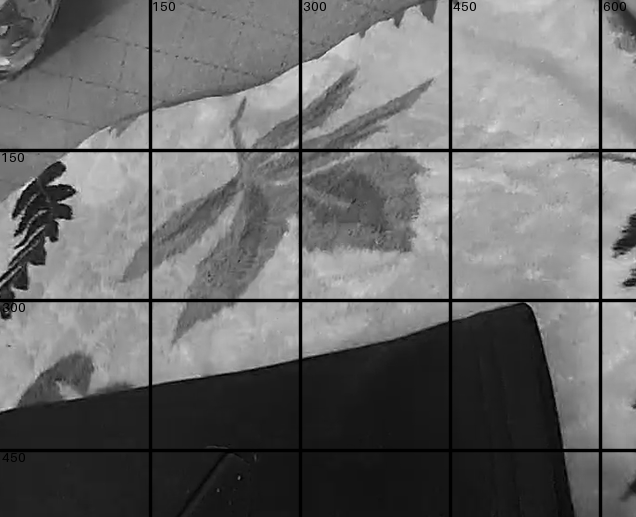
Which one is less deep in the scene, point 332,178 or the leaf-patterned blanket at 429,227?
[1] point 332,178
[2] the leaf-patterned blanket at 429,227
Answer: [2] the leaf-patterned blanket at 429,227
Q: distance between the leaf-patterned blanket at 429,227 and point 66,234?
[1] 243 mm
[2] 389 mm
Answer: [1] 243 mm
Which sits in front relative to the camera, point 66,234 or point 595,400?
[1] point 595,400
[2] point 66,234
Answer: [1] point 595,400
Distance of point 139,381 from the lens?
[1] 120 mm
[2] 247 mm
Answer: [2] 247 mm
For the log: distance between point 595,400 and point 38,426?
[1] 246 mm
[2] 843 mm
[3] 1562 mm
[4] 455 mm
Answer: [1] 246 mm
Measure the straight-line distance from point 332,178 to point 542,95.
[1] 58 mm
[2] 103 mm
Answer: [2] 103 mm
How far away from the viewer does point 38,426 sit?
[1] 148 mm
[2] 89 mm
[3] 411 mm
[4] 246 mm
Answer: [4] 246 mm
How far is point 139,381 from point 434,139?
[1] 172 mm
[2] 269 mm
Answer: [1] 172 mm
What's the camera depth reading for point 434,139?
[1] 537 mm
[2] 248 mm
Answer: [2] 248 mm
